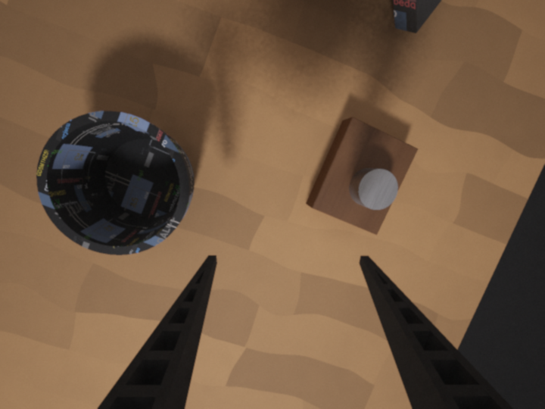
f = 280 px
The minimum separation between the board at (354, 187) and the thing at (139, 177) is 3 inches.
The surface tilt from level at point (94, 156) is 81°.
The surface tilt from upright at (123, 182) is 90°.
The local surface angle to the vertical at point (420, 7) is 41°.
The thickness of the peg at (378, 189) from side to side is 1 inch.
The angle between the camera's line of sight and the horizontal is 79°.
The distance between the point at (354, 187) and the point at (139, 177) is 6 inches.
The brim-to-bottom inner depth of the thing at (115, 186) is 2 inches.
